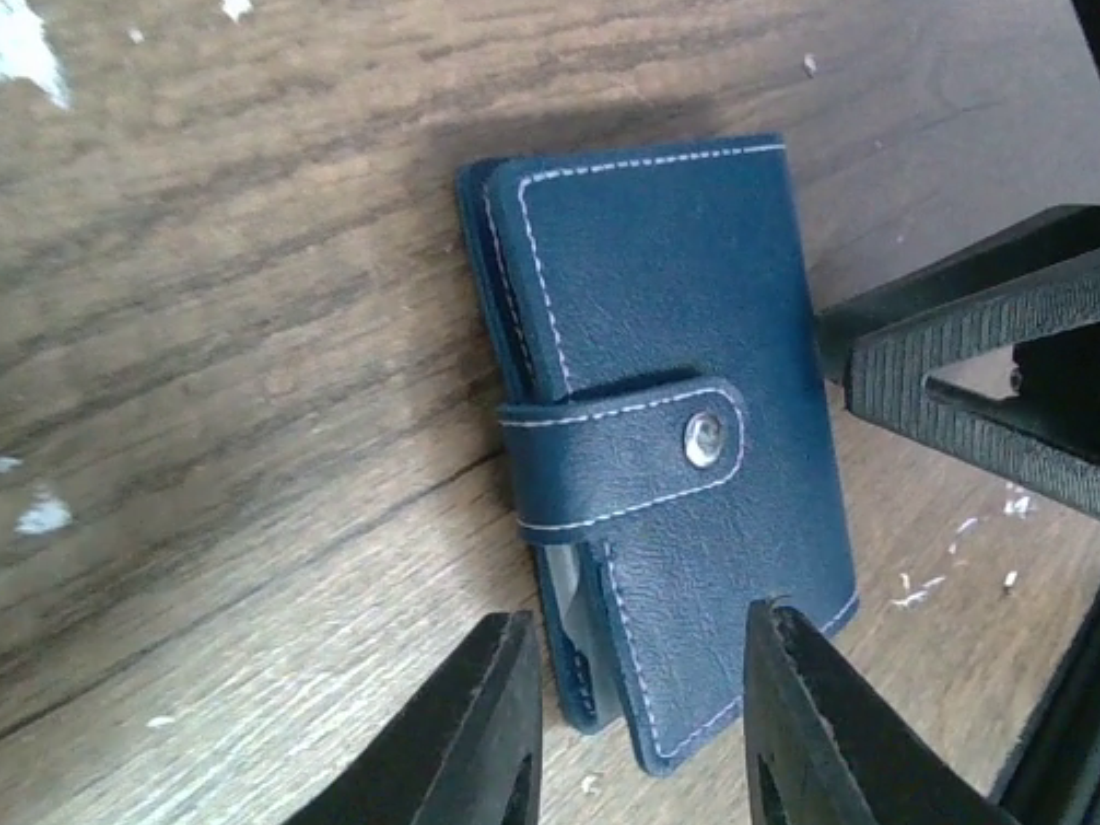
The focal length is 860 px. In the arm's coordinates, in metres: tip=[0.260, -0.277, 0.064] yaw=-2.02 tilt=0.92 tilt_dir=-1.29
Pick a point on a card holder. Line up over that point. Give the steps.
Card holder: pixel (637, 274)
Where the gripper would land: (402, 604)
Gap right in the image ≈ 0.032 m
Gap up in the image ≈ 0.053 m
Image right, in the arm's axes = (cos(yaw), sin(yaw)) = (cos(-2.02), sin(-2.02)) = (-0.434, -0.901)
Image up, in the arm's axes = (-sin(yaw), cos(yaw)) = (0.901, -0.434)
Move = gap right · image right + gap up · image up = 0.032 · (-0.434, -0.901) + 0.053 · (0.901, -0.434) = (0.034, -0.052) m
Target = tip + move = (0.260, -0.277) + (0.034, -0.052) = (0.294, -0.329) m
Distance to move = √(0.034² + (-0.052)²) = 0.062 m
Lined up already (within 0.02 m)? 0.062 ≥ 0.02, so no
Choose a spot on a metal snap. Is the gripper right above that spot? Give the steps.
Metal snap: pixel (705, 438)
Where the gripper would land: (402, 604)
Gap right in the image ≈ 0.043 m
Gap up in the image ≈ 0.025 m
Image right, in the arm's axes = (cos(yaw), sin(yaw)) = (cos(-2.02), sin(-2.02)) = (-0.434, -0.901)
Image up, in the arm's axes = (-sin(yaw), cos(yaw)) = (0.901, -0.434)
Move = gap right · image right + gap up · image up = 0.043 · (-0.434, -0.901) + 0.025 · (0.901, -0.434) = (0.004, -0.050) m
Target = tip + move = (0.260, -0.277) + (0.004, -0.050) = (0.264, -0.327) m
Distance to move = √(0.004² + (-0.050)²) = 0.050 m
Lined up (within 0.02 m)? 0.050 ≥ 0.02, so no
